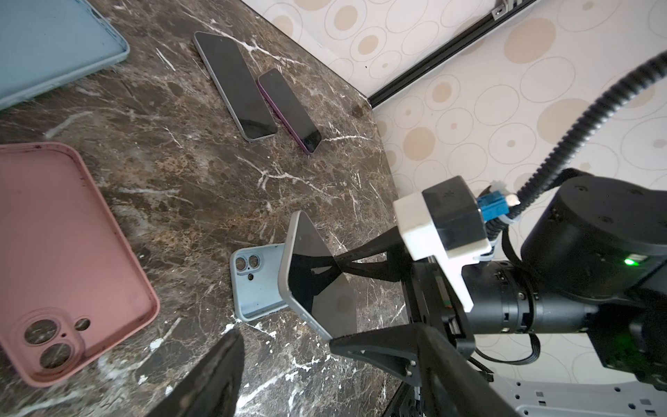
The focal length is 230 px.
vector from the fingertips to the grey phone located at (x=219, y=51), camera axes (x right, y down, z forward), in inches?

(-6.2, -10.2, 9.3)

